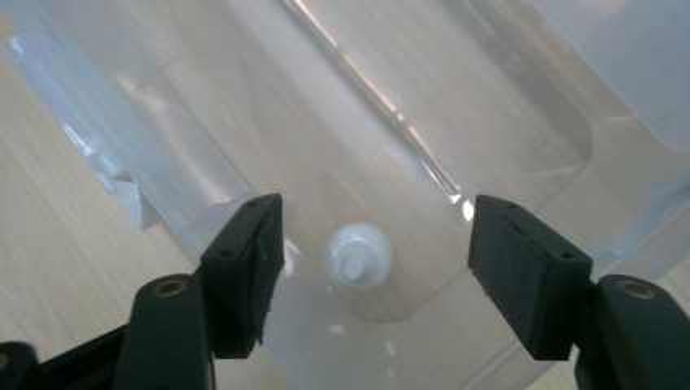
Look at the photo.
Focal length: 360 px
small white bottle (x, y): (360,257)
